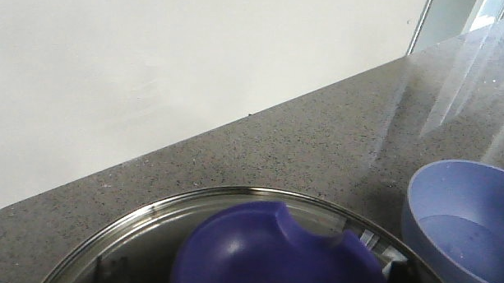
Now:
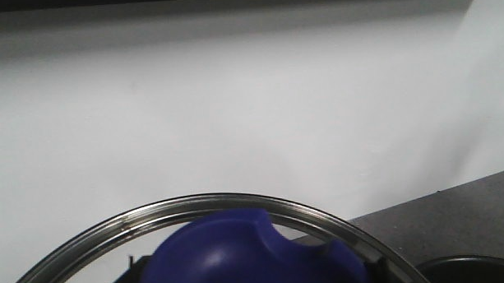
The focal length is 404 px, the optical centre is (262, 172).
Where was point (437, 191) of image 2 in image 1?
[249, 114]
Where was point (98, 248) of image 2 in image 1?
moved
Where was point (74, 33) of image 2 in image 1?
out of view
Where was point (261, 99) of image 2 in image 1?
out of view
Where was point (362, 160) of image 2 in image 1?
[130, 75]
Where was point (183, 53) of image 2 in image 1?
out of view
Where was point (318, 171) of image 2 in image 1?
[60, 92]
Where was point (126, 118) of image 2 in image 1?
out of view
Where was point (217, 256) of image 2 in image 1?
moved
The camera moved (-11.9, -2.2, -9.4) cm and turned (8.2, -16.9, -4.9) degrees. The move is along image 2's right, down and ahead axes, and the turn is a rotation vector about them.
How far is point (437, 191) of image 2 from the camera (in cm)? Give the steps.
Same point in image 1: (249, 114)
Lens distortion: small
Corrected for the turn = (249, 114) rotated by (-8.2, 16.9, 4.9) degrees = (373, 176)
Parallax in x = 373 - 437 = -64 px
Pixels from centre = 373 - 262 = 111 px
Depth = (focal length * move right - pixels from centre * move ahead) / parallax = (404 * (-11.9) - 111 * (-9.4)) / (-64) = (-4807.6 - (-1043.4)) / (-64) = -3764.2 / (-64) = 58.8 cm
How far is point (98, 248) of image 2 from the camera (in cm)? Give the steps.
Same point in image 1: it moved, so can't triangulate
Estimated depth ≈ 16.5 cm
